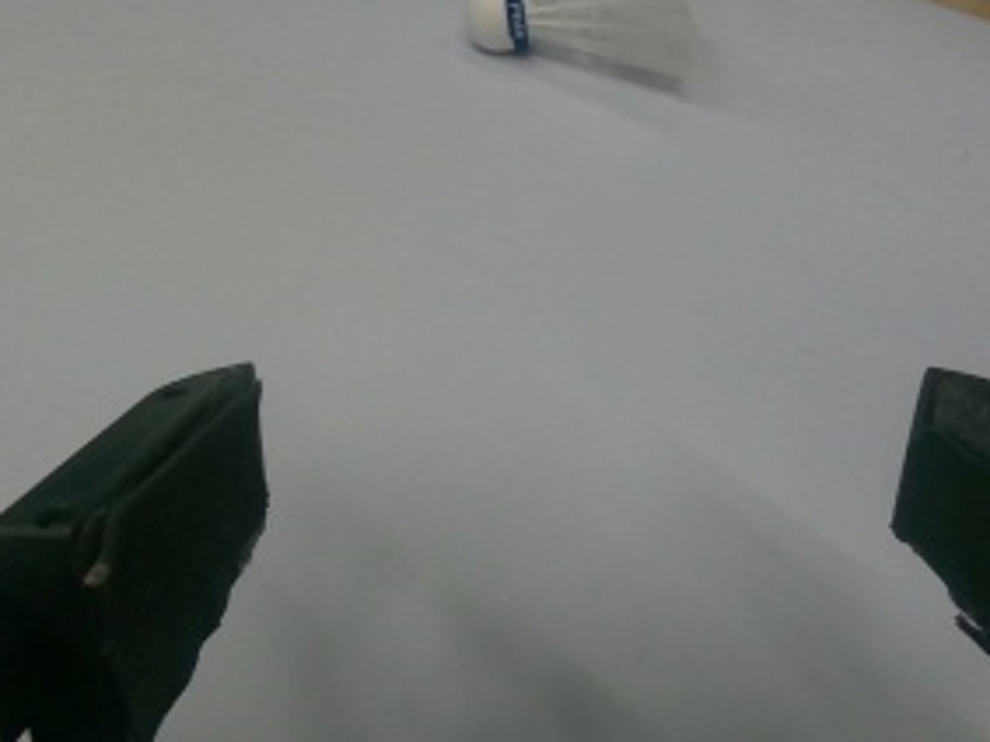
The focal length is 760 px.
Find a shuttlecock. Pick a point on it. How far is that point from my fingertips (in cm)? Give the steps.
Where the fingertips would meet: pixel (562, 407), depth ≈ 11.2 cm
Shuttlecock: pixel (585, 5), depth ≈ 25.9 cm
Forward = object depth − fingertip depth = 25.9 − 11.2 = 14.7 cm
Right of the fingertips ≈ 2.0 cm
Down from the fingertips ≈ -12.9 cm
Total distance = √(forward² + right² + down²) = √(14.7² + 2.0² + (-12.9)²) = 19.7 cm
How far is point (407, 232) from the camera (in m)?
0.21
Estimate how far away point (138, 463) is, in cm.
6.9
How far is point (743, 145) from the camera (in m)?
0.25
